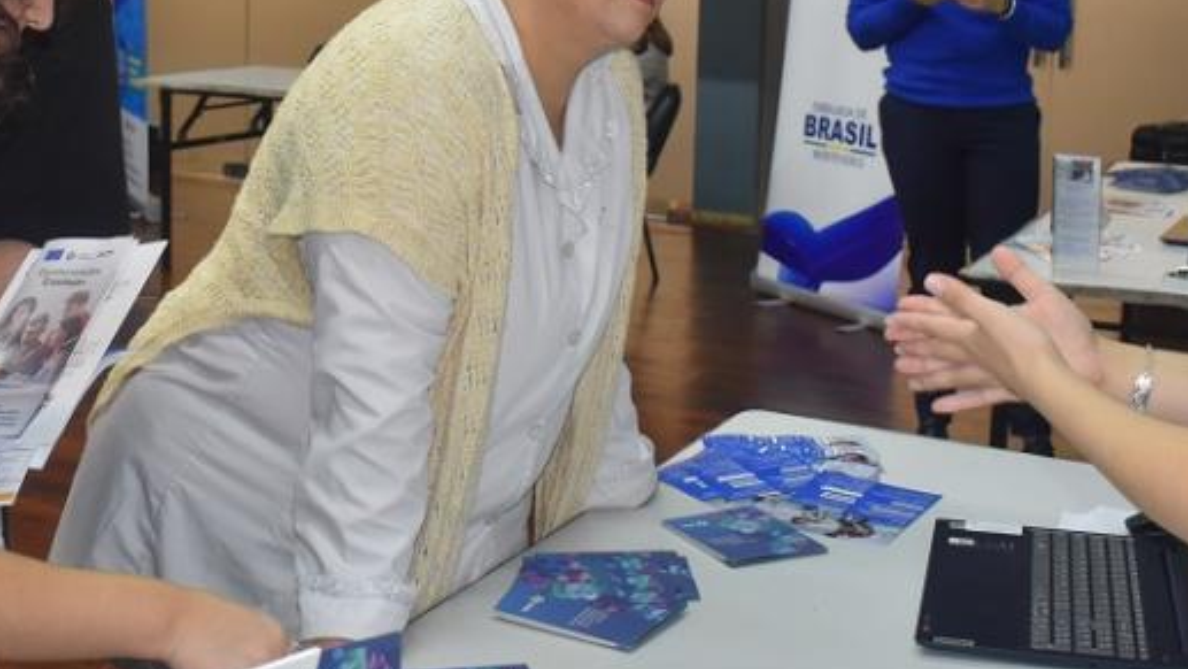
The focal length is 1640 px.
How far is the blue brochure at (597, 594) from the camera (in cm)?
160.4
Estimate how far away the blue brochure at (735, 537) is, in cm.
178.9
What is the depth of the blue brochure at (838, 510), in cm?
191.0
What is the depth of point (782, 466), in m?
2.043
